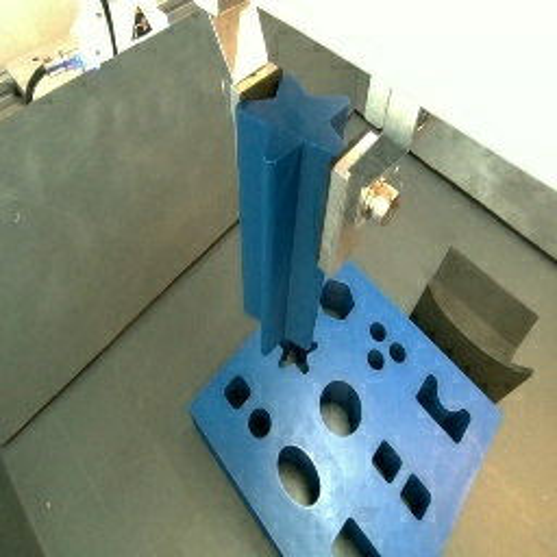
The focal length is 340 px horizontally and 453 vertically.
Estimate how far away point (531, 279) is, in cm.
48.4
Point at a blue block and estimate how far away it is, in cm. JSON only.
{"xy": [414, 440], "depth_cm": 32.9}
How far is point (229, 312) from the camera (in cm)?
44.0
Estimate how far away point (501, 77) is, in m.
0.065
